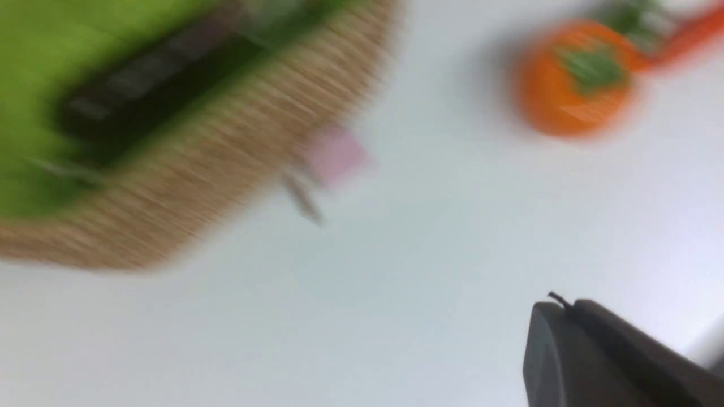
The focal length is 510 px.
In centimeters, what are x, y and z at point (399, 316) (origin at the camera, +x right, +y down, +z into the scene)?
(2.4, 7.4, 35.1)

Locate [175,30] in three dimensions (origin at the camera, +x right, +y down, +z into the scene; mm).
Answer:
(-118, -113, 322)

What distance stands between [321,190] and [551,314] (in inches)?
10.52

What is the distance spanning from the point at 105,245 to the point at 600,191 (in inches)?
12.83

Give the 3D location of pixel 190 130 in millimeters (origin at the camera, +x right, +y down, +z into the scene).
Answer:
(-82, -38, 241)

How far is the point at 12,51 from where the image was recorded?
29.0cm

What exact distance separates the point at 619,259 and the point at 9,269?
0.417 meters

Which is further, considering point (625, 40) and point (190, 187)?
point (625, 40)

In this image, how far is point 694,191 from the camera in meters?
0.379

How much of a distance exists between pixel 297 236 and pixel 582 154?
217 millimetres

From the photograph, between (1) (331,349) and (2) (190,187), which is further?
(1) (331,349)

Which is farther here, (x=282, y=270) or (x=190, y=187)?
(x=282, y=270)

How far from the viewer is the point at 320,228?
35.6 cm

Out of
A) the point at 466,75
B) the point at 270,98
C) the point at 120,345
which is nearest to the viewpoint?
the point at 270,98

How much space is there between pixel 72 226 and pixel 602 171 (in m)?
0.341

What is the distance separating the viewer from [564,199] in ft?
1.219

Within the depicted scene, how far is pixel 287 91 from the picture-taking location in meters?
0.261

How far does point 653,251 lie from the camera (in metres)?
0.371

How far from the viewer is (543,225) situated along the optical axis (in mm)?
368

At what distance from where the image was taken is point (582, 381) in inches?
3.20

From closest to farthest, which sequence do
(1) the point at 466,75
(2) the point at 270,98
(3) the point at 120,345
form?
(2) the point at 270,98, (3) the point at 120,345, (1) the point at 466,75

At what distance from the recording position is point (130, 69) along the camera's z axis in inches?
12.34

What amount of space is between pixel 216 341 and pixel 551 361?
0.933ft
